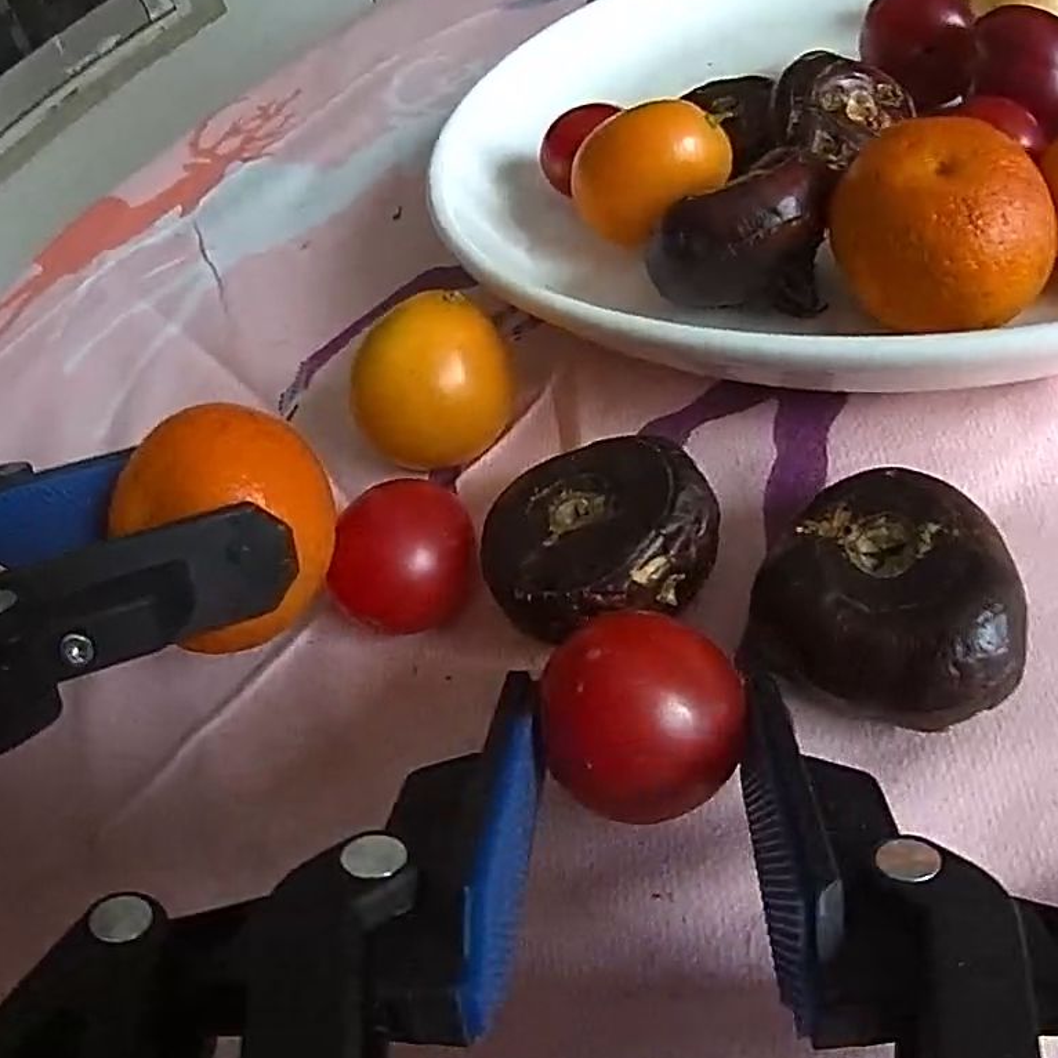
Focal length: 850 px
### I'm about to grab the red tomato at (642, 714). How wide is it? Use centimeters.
I'd estimate 2.7 cm.

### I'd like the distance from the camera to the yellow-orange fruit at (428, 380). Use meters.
About 0.172 m from the camera.

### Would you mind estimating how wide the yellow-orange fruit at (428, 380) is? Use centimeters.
I'd put it at 3.8 cm.

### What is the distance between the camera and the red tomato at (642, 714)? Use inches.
The red tomato at (642, 714) sits about 4.1 in away.

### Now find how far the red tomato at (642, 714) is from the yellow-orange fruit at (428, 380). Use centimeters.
approx 9.5 cm

